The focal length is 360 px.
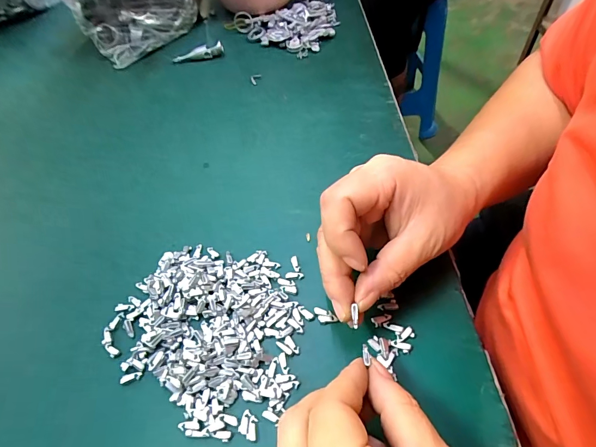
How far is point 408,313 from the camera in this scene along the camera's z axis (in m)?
0.23

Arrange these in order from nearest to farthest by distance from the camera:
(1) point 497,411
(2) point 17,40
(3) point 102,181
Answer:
(1) point 497,411 < (3) point 102,181 < (2) point 17,40

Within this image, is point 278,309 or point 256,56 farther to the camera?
point 256,56

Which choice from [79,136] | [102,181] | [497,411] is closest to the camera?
[497,411]

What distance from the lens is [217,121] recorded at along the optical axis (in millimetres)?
379

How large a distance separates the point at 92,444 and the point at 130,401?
0.03 meters

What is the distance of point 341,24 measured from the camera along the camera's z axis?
1.542ft

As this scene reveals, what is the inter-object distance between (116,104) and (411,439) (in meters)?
0.43

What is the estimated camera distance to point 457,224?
21.0cm

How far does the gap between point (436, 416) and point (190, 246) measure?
7.92 inches

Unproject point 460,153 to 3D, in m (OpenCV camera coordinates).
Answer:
(0.114, -0.049, 0.251)

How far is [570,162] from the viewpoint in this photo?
0.19m

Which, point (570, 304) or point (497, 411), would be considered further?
point (497, 411)

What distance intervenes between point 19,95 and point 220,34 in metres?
0.26

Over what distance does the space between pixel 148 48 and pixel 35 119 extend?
0.529 ft

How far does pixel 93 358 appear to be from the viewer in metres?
0.23

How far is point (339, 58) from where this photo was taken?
0.42m

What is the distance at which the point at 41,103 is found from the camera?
1.380 ft

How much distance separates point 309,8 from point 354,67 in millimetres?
137

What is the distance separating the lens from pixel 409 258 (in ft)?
0.65

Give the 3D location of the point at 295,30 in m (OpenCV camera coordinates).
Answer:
(-0.004, -0.244, 0.453)

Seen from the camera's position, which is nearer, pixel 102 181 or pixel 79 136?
pixel 102 181

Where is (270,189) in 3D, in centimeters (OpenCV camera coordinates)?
(-2.4, -3.0, 31.3)
